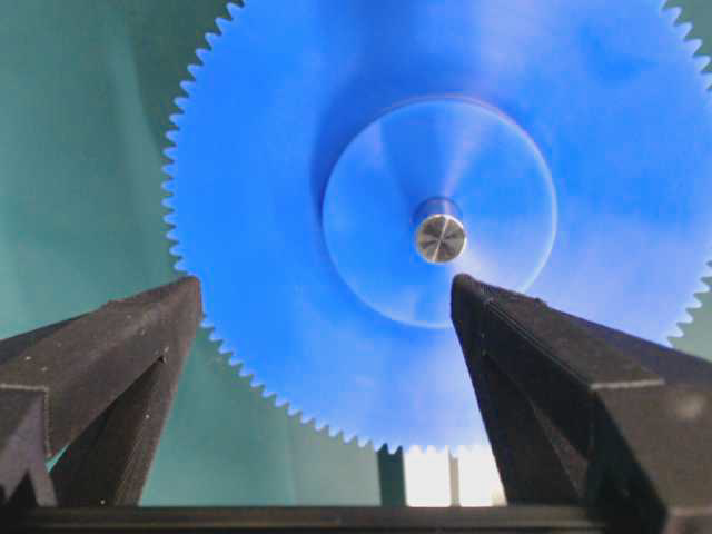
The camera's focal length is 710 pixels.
Which one's nearer, point (x=521, y=162) or point (x=48, y=415)? The nearer one is point (x=48, y=415).
Looking at this photo, what's the depth of point (x=132, y=464)? Roughly is fine. It's 13 cm away.
am i right that point (x=544, y=86) is further from camera than point (x=530, y=471)
Yes or no? yes
Is point (x=515, y=172) at less than 44 cm from the camera? Yes or no? yes
